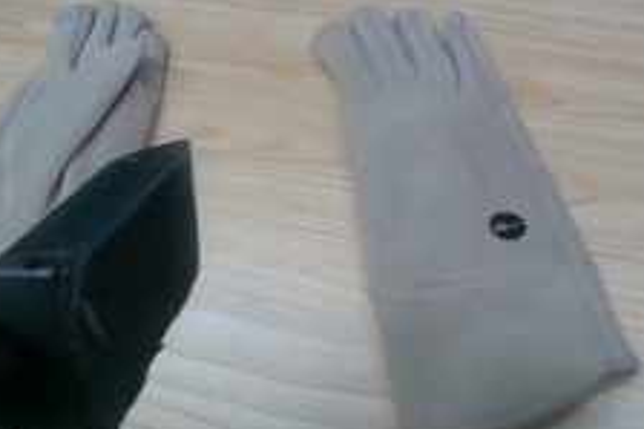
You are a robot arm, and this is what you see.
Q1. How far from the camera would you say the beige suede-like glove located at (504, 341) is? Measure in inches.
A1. 9.0 in.

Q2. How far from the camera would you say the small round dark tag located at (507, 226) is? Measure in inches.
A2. 9.9 in.

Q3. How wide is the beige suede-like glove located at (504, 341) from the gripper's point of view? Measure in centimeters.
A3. 8.7 cm.

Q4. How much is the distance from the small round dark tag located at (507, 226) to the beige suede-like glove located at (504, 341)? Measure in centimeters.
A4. 4.6 cm.

